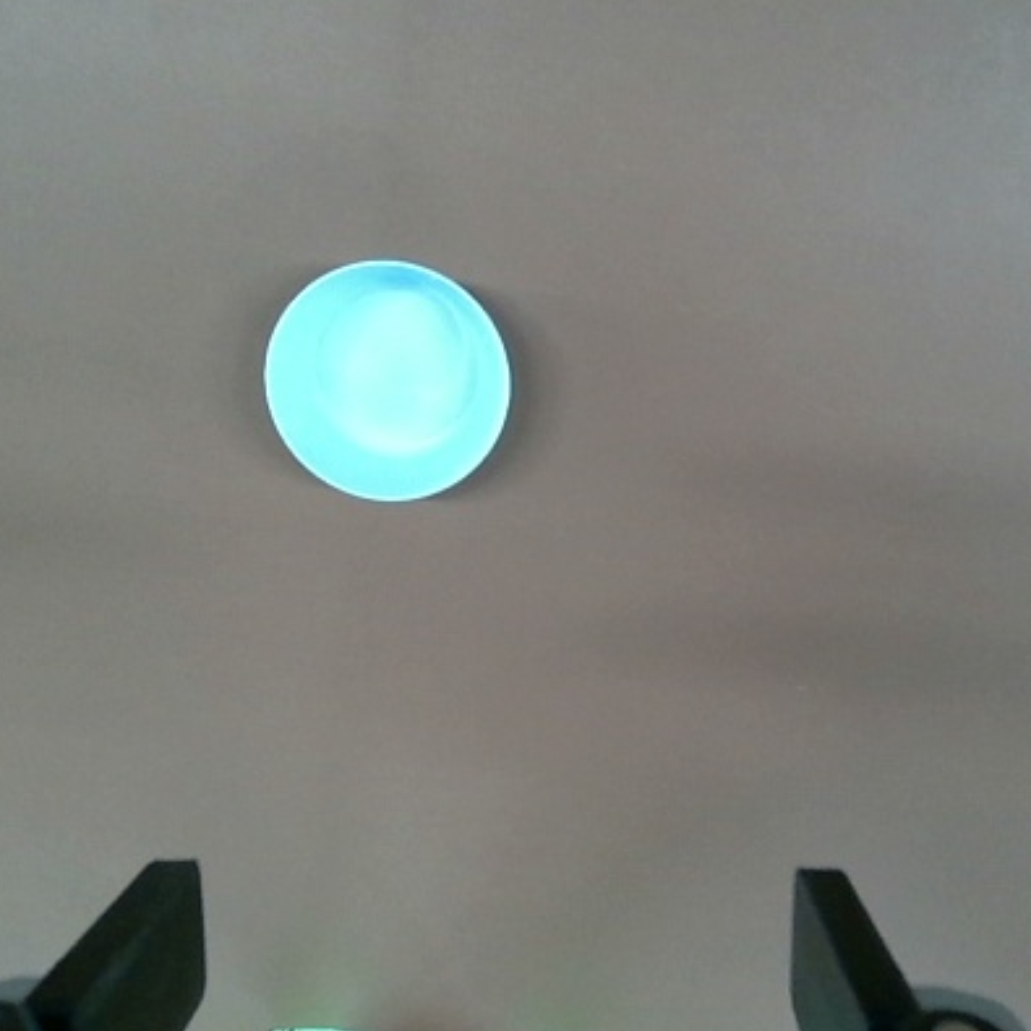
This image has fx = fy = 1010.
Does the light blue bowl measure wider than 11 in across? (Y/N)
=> N
